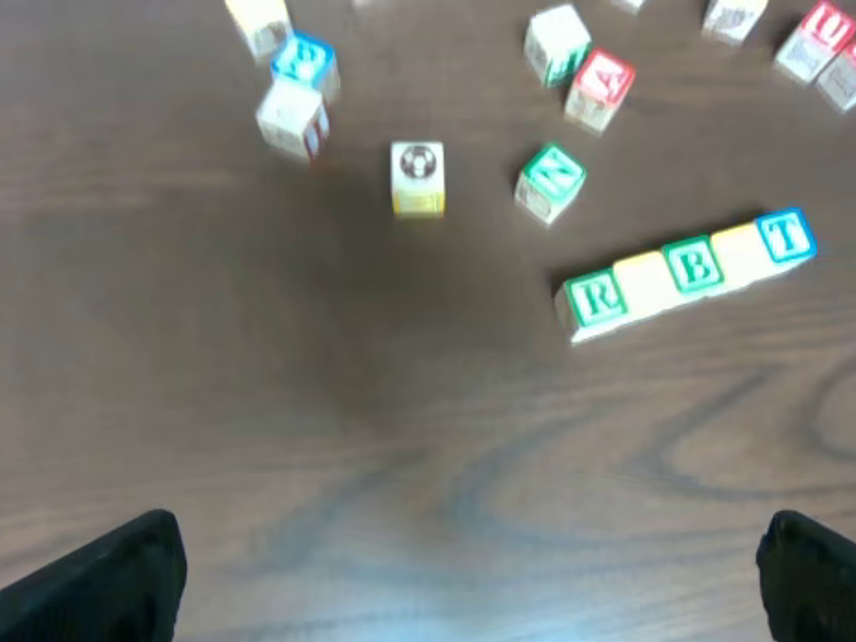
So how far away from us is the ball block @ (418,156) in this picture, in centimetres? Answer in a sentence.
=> Looking through the camera, the ball block @ (418,156) is about 34.2 cm away.
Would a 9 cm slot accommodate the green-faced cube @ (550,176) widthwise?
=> Yes
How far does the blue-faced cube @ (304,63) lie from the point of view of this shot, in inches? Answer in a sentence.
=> The blue-faced cube @ (304,63) appears at a camera distance of 13.9 in.
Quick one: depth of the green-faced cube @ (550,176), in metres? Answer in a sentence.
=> In this image, the depth of the green-faced cube @ (550,176) is roughly 0.345 m.
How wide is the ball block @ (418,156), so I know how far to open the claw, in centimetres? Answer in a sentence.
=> The span of the ball block @ (418,156) from edge to edge is 3.0 cm.
